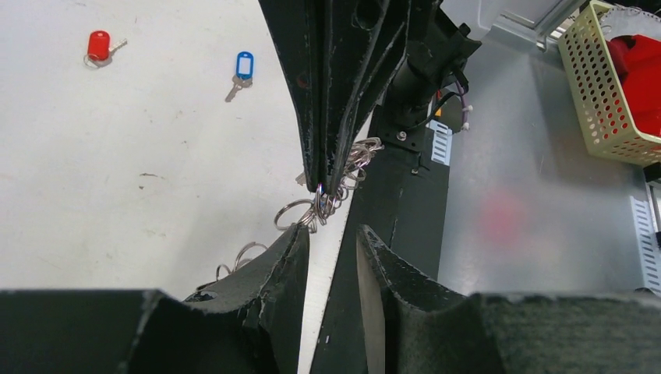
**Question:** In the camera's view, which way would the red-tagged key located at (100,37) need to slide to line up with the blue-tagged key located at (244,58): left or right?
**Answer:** Right.

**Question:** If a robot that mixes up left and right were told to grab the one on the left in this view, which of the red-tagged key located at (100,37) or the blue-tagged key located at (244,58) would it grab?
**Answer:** The blue-tagged key.

